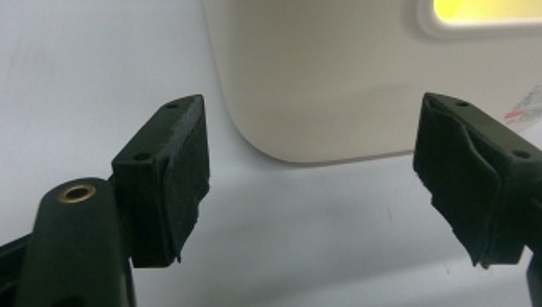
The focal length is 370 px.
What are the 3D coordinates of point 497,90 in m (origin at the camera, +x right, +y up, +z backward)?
(0.086, 0.024, -0.133)

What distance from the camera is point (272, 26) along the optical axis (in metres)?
0.096

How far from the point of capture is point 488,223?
3.07 inches

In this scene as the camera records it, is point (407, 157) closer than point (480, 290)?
No

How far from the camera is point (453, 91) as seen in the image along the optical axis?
0.128 m

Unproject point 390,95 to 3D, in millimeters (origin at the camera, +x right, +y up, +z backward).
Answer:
(41, 20, -122)

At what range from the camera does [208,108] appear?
0.180 meters

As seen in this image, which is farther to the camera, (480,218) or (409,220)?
(409,220)

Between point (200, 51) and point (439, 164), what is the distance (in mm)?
146

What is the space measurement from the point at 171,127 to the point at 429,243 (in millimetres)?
121

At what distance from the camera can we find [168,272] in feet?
0.452

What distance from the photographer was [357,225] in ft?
0.510

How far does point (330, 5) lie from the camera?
87 millimetres

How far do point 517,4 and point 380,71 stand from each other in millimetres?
151

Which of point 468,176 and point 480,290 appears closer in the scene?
point 468,176

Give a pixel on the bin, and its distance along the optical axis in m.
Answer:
(326, 36), 0.096 m

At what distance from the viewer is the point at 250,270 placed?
5.55 inches

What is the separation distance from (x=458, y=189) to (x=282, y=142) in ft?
0.239
